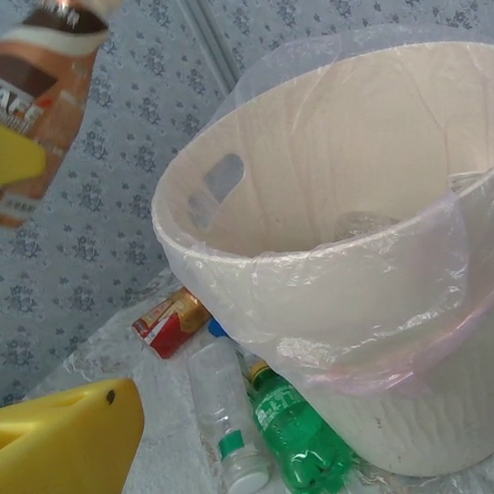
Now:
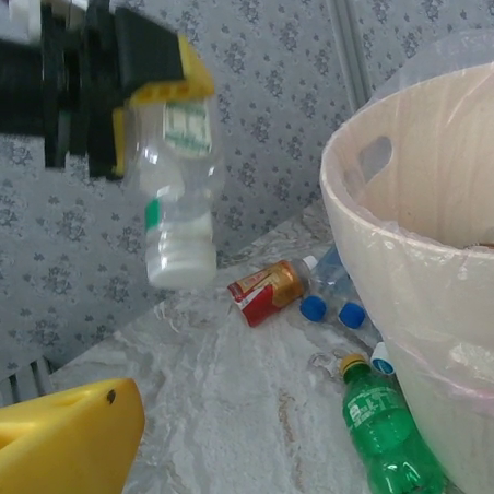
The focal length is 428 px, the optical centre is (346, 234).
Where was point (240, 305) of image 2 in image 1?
[147, 340]
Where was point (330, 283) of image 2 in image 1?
hidden
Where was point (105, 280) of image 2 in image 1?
[1, 346]
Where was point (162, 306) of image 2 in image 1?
[71, 359]
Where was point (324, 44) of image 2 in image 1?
[194, 63]
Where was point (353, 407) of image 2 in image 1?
[260, 412]
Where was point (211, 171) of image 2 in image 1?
moved
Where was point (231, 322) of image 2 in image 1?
[145, 359]
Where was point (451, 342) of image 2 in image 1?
[271, 339]
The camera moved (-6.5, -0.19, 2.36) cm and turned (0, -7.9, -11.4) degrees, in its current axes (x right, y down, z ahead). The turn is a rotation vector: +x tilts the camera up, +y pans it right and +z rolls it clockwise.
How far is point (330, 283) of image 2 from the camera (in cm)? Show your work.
Match in image 1: hidden, so can't triangulate
Depth ≈ 57.5 cm
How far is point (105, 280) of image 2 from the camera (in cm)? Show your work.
Match in image 1: (1, 346)
Lens distortion: too large to triangulate
Depth ≈ 68.5 cm
